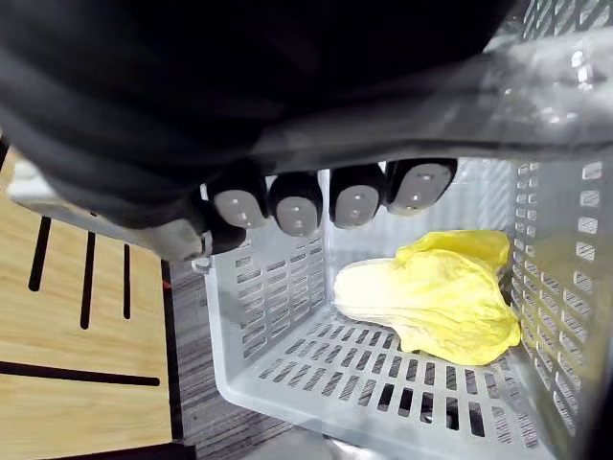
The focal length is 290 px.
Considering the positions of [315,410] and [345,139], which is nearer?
[345,139]

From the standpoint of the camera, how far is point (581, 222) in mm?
132

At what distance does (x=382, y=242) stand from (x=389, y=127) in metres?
0.300

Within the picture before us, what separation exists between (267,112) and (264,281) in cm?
23.8

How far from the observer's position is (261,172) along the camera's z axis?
0.259 feet

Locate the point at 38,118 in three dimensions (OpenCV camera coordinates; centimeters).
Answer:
(-4.2, -2.0, 4.6)

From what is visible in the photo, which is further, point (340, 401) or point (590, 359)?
point (340, 401)

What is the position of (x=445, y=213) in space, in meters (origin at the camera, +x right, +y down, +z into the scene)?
(0.154, -0.030, 0.303)

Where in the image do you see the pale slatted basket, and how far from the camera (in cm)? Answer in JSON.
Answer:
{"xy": [286, 288], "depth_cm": 31.4}

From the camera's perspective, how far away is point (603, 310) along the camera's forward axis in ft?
0.375

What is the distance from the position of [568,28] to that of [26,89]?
0.215 meters

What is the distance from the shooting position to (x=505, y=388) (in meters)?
0.225

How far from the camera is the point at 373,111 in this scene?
60 millimetres

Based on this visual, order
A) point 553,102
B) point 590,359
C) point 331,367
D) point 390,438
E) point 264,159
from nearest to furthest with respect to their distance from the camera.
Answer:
point 553,102 < point 264,159 < point 590,359 < point 390,438 < point 331,367

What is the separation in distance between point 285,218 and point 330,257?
29.9cm

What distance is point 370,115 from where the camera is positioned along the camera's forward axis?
0.198 feet

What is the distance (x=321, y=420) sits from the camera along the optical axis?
0.717 feet

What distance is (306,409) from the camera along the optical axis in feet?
0.752
